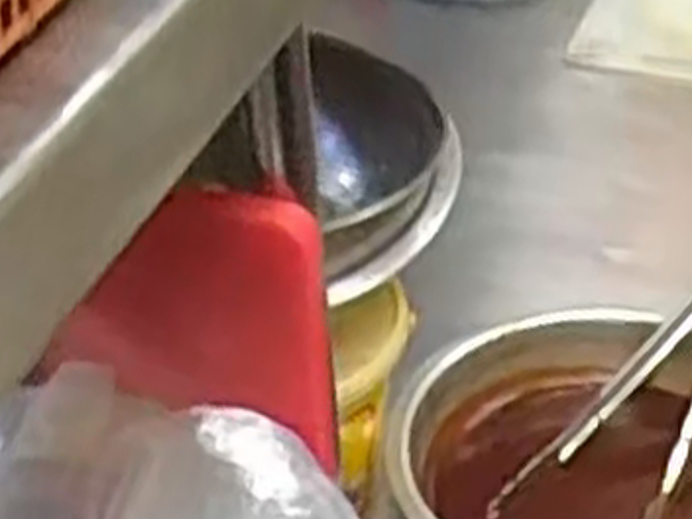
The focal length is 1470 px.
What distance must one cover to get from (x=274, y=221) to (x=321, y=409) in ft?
0.37

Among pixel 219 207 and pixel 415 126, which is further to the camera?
pixel 415 126

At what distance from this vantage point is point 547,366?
92.4 cm

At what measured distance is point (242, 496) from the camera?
577 millimetres

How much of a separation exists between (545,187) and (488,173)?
6.1cm

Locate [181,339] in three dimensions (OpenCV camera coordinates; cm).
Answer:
(-7.6, 3.7, 69.5)

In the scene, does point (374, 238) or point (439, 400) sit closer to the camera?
point (374, 238)

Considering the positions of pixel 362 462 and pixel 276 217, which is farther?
pixel 362 462

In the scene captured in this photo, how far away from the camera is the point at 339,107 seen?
2.733 feet

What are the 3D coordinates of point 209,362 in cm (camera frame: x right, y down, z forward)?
(-6.4, 4.9, 69.9)

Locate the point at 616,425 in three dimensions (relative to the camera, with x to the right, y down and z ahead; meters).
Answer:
(0.171, 0.105, 0.920)

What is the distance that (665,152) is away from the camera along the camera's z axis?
1.25 m

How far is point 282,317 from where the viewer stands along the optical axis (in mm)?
685

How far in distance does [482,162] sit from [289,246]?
62.1 centimetres

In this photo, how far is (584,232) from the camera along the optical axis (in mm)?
1166

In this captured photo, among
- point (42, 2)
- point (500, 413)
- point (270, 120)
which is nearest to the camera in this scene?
point (42, 2)

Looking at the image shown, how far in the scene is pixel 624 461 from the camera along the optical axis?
931mm

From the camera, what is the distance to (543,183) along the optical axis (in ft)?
3.94

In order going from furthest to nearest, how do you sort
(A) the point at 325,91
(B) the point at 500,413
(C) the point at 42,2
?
(B) the point at 500,413, (A) the point at 325,91, (C) the point at 42,2

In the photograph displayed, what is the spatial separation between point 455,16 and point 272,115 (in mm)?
958

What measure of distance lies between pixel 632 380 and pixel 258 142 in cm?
35.0

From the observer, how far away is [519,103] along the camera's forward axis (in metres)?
1.32

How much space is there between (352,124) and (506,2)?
74.5cm
